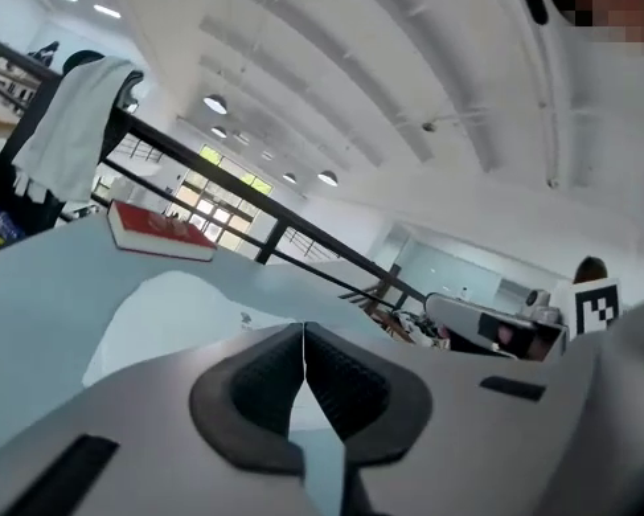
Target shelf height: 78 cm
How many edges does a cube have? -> Twelve edges
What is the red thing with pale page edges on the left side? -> It looks like a red hardcover book.
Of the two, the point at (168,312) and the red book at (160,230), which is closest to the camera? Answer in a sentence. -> From the camera's viewpoint, the closer of the point at (168,312) and the red book at (160,230) is the point at (168,312).
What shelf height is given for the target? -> The target shelf height is 78 cm.
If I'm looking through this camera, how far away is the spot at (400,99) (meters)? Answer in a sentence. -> Looking through the camera, the spot at (400,99) is about 2.9 m away.
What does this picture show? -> A gripper's dark jaws point over a pale blue surface in a large white room with a curved, ribbed ceiling.
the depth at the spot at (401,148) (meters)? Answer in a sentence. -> Relative to the camera, the spot at (401,148) sits at a depth of 4.3 m.
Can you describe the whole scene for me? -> The view is tilted, with a gripper in the foreground over a pale blue surface holding a red item and something flat and white. Behind it are dark railings with a light cloth draped over them on the left, and a black-and-white square marker is on the right. Above is a high white ceiling with hanging lamps, and bright windows are in the background.
